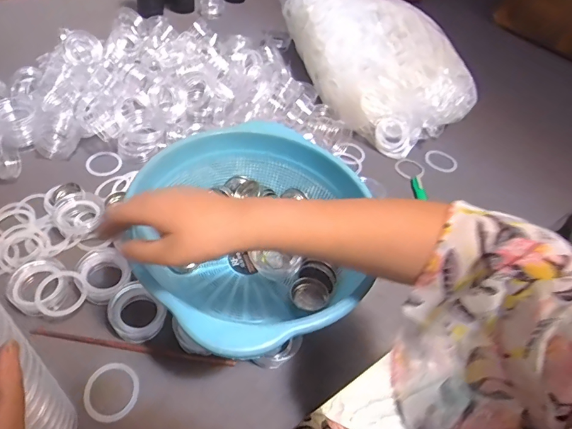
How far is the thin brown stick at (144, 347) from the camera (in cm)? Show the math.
Edges: (32, 330), (234, 365)
Physical span: about 24.2 cm
Span in pixels = sqrt((234 - 32)^2 + (365 - 330)^2) = 205 px
Focal length: about 400 px
Depth = focal length * physical span / span in pixels = 400 * 24.2 / 205 = 47.2 cm
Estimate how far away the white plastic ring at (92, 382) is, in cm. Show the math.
Edges: (111, 362), (111, 423)
Physical span: about 6.7 cm
Span in pixels = 423 - 362 = 61 px
Depth = focal length * physical span / span in pixels = 400 * 6.7 / 61 = 43.9 cm
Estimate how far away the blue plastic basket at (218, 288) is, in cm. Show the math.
Edges: (125, 194), (371, 194)
Physical span: about 29.7 cm
Span in pixels = 371 - 125 = 246 px
Depth = focal length * physical span / span in pixels = 400 * 29.7 / 246 = 48.3 cm
